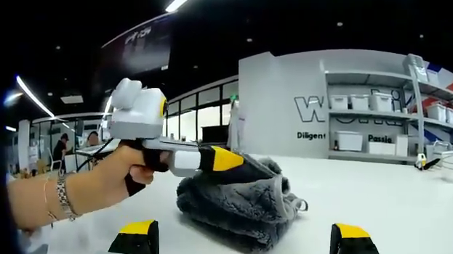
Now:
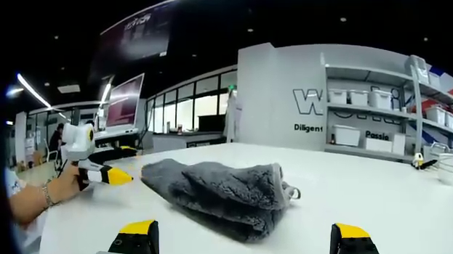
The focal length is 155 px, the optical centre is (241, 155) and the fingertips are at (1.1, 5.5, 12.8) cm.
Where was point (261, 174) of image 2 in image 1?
[263, 189]
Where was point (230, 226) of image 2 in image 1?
[236, 239]
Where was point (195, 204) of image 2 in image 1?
[203, 217]
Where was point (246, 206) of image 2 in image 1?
[250, 220]
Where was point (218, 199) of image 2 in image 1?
[224, 213]
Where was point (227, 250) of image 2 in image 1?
out of view
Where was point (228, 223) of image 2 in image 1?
[234, 236]
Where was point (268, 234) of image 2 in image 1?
[272, 246]
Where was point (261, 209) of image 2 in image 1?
[265, 223]
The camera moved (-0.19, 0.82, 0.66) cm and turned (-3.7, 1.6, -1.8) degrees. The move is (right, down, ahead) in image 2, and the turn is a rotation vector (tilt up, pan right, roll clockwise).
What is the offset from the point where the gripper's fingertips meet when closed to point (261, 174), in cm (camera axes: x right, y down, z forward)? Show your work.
In image 1: (263, 189)
Lens distortion: small
With the camera's turn undone = (263, 189) rotated by (3.7, -1.6, 1.8) degrees = (257, 179)
Disparity in y = 179 - 174 = 5 px, too small to triangulate
Estimated depth ≈ 16.6 cm
Right of the camera = (x - centre x) · depth / focal length = (261 - 241) · 16.6 / 155 = 2.1 cm
Down from the camera = (y - centre y) · depth / focal length = (174 - 155) · 16.6 / 155 = 2.0 cm
Offset = (right, down, depth) - fingertips = (2.1, 2.0, 16.6) - (1.1, 5.5, 12.8) = (1.0, -3.5, 3.8) cm
Between the fingers? no
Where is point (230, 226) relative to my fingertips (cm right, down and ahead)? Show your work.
In image 1: (236, 239)
Lens distortion: too large to triangulate
Estimated depth ≈ 18.6 cm
Right of the camera ≈ -1.5 cm
Down from the camera ≈ 9.3 cm
Offset = (right, down, depth) - fingertips = (-1.5, 9.3, 18.6) - (1.1, 5.5, 12.8) = (-2.6, 3.8, 5.8) cm
Between the fingers? no
